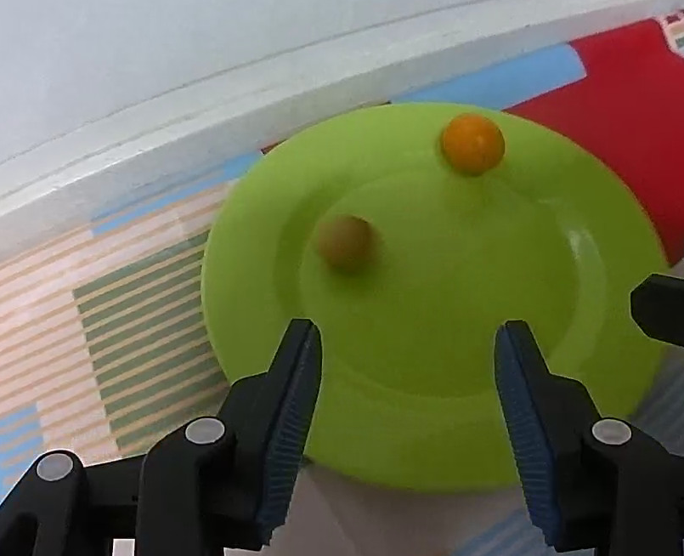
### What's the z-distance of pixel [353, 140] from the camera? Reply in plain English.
It's 28.1 centimeters away.

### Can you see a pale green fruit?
No.

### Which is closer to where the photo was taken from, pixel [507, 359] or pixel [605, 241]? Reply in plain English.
Pixel [507, 359] is closest.

